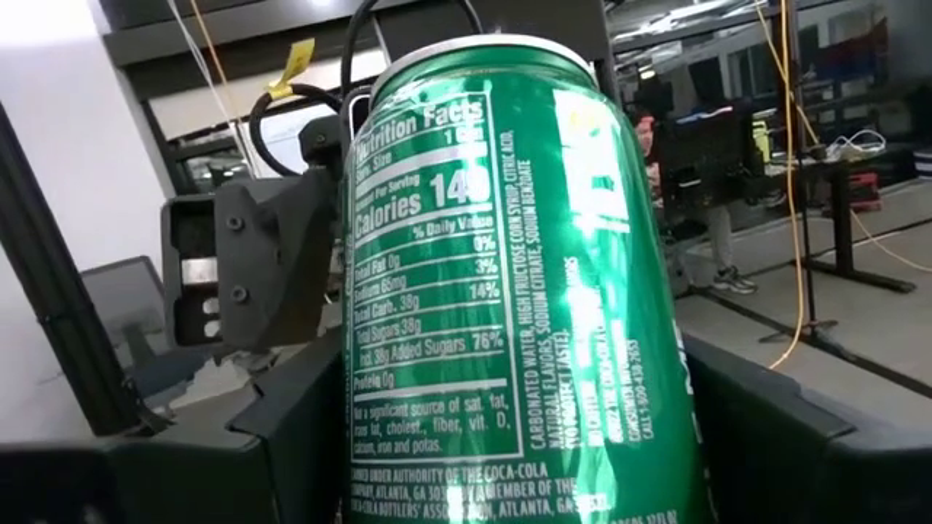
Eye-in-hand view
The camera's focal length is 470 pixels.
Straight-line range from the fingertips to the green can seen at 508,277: 3.9cm.
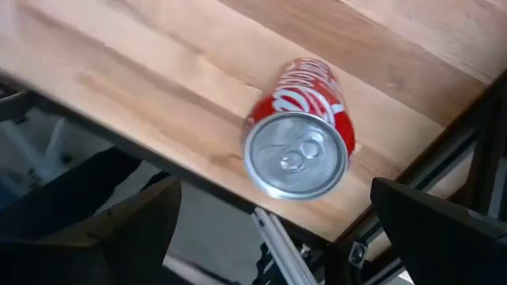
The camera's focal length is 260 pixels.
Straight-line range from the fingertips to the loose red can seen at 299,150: 2.4cm.
